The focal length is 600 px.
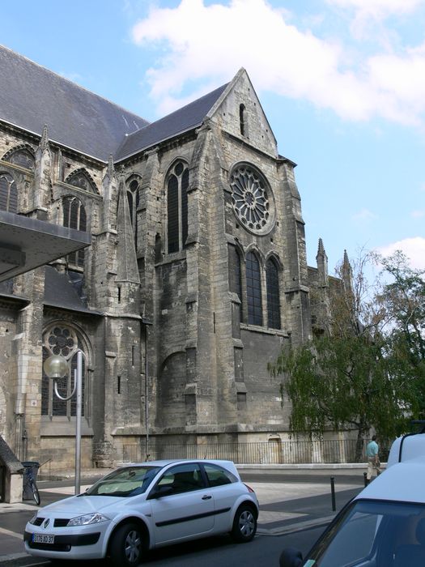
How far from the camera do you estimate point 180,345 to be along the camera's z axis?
24219mm

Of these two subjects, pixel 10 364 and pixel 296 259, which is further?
pixel 296 259

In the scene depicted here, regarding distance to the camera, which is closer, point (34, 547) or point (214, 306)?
point (34, 547)

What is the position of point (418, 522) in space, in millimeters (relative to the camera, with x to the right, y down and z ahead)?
(941, 1095, 2732)

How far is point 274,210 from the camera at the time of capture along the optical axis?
95.5 feet

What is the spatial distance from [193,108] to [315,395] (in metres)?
16.4

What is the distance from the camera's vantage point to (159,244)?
26.3m

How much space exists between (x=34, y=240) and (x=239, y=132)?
20.8m

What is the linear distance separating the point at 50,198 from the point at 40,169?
8.73 feet

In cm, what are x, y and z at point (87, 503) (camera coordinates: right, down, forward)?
(-147, 259, 702)

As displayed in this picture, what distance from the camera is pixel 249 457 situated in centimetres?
2222

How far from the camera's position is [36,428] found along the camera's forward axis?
19406 mm

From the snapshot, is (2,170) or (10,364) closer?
(10,364)

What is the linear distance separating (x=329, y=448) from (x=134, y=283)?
1019 centimetres

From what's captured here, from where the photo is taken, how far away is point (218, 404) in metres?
23.0

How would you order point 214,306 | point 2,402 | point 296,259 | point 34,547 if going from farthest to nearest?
point 296,259 > point 214,306 > point 2,402 > point 34,547

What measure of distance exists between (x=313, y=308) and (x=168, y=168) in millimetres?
10578

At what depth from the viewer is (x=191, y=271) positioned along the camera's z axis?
23.8 meters

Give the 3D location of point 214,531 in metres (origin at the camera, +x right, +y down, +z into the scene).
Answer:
(0.02, 3.18, 7.65)

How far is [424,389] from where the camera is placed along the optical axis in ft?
85.6

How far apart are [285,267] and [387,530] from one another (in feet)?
84.6

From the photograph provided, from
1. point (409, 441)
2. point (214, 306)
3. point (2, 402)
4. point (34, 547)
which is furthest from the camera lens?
point (214, 306)

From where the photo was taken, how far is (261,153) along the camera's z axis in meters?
29.2
